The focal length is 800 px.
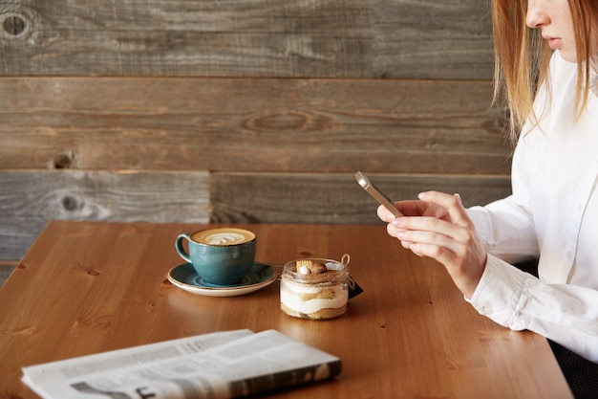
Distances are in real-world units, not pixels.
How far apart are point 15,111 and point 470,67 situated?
1070 millimetres

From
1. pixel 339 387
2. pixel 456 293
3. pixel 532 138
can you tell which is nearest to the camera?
pixel 339 387

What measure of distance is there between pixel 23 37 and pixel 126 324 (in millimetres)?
918

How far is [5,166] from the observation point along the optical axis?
193cm

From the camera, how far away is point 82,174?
75.9 inches

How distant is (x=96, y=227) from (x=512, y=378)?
102 cm

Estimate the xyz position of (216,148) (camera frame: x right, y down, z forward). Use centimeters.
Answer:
(-20, -12, 191)

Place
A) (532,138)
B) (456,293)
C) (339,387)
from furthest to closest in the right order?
(532,138) > (456,293) > (339,387)

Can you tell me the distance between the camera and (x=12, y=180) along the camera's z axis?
1.94 m

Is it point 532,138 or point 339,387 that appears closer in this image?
point 339,387

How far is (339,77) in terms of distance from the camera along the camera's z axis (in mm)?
1862

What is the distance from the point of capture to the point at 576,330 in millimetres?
1228

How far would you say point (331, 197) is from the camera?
1943 mm

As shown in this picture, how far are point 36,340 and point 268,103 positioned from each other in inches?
35.0

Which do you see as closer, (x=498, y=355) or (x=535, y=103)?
(x=498, y=355)

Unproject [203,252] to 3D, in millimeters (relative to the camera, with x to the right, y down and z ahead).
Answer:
(-158, 88, 1335)

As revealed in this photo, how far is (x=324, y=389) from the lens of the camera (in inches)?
39.9

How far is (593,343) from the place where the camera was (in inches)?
48.4

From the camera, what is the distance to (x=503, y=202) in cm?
169

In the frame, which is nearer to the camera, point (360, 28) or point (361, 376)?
point (361, 376)

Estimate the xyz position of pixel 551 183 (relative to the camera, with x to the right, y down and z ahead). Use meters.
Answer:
(0.49, -0.03, 1.57)

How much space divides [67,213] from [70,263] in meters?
0.47

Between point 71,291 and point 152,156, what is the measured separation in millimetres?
610
